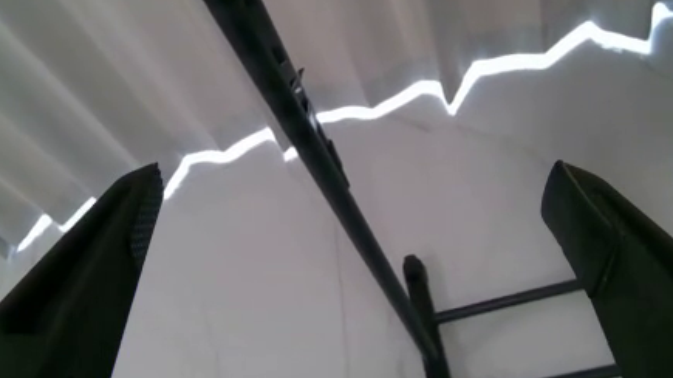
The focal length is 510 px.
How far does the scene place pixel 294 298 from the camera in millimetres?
994

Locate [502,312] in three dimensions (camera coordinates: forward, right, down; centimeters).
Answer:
(83.7, 27.1, 20.2)

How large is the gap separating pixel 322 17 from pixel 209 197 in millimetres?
523

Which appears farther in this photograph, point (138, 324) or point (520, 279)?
point (138, 324)

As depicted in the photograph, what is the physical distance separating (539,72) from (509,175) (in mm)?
314

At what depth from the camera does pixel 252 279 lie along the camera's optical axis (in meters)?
1.057

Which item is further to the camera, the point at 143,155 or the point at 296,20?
the point at 143,155

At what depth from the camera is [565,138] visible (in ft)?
3.365

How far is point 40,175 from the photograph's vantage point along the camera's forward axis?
129.0 cm

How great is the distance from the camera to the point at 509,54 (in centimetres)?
119.3

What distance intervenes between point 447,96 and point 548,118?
0.769 feet

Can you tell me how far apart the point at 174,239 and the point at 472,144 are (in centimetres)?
73.2

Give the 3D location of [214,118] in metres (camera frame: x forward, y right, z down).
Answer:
(1.270, -0.311, -0.180)

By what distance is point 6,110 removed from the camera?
3.750 feet

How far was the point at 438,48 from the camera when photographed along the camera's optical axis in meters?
1.152

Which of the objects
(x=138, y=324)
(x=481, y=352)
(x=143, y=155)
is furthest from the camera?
(x=143, y=155)

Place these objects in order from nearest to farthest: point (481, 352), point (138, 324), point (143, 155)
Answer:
point (481, 352), point (138, 324), point (143, 155)

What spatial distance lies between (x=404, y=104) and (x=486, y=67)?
20.7 centimetres

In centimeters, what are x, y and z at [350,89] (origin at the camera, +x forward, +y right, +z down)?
(124.2, 3.3, -24.6)

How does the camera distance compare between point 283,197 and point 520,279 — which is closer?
point 520,279

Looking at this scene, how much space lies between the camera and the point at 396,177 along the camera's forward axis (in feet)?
3.641

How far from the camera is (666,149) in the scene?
93.1 centimetres

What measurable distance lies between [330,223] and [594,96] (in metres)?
0.611
